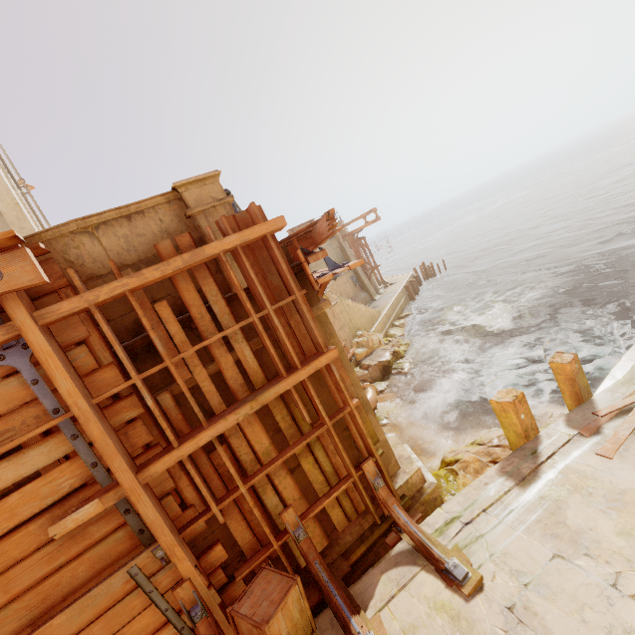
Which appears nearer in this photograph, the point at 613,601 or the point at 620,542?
the point at 613,601

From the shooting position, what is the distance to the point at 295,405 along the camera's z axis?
430 cm

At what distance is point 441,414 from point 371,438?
7347mm

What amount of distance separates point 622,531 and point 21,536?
638cm

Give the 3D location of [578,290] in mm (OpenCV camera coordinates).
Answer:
(13641, -1412, 16629)

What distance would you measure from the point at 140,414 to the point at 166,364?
0.64 metres

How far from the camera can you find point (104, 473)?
3.35 m

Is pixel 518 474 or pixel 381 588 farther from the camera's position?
pixel 518 474

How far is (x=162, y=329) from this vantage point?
371cm

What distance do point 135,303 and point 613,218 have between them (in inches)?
1382

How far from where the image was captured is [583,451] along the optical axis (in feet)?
16.6

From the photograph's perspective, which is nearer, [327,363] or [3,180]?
[327,363]

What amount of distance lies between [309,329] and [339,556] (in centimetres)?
311

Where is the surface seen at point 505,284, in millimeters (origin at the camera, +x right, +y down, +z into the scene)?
(13470, -2360, 22768)

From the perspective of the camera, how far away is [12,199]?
42.4 ft

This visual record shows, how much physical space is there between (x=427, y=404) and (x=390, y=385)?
2.24 metres

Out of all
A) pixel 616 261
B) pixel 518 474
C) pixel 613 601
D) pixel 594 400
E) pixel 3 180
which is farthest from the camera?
pixel 616 261

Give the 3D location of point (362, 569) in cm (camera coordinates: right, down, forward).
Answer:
(62, 347, 439)

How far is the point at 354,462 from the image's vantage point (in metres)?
4.82

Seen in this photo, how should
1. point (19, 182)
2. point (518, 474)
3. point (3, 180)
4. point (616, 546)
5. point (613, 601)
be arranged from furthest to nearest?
point (19, 182), point (3, 180), point (518, 474), point (616, 546), point (613, 601)

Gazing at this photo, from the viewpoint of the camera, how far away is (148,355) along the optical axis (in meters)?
3.72

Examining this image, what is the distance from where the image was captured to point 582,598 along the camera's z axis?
3137 millimetres

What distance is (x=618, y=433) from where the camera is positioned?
5190 mm
